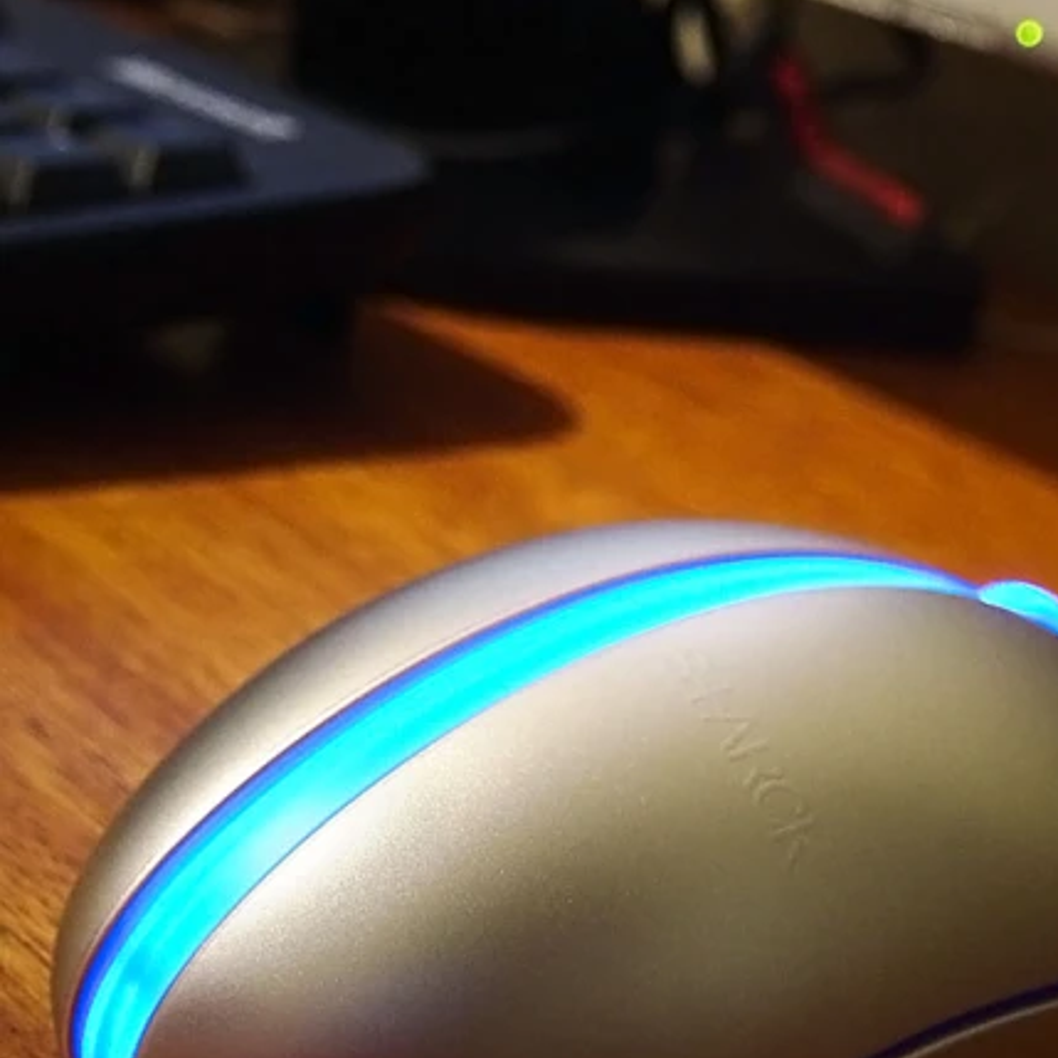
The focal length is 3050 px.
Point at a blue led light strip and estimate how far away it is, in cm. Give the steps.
Position in the image: (383, 753)
Opposite edges: (72, 1019), (1034, 590)
Size in the image = sqrt((1034 - 72)**2 + (1019 - 590)**2) = 1053 px
Physical size ~ 8.7 cm
Distance = focal length * physical size / size in the image = 3050 * 8.7 / 1053 = 25.2 cm
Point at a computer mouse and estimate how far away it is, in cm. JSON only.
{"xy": [637, 896], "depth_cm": 24.4}
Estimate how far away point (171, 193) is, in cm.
36.5
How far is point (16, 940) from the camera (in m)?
0.270
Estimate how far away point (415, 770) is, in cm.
24.8
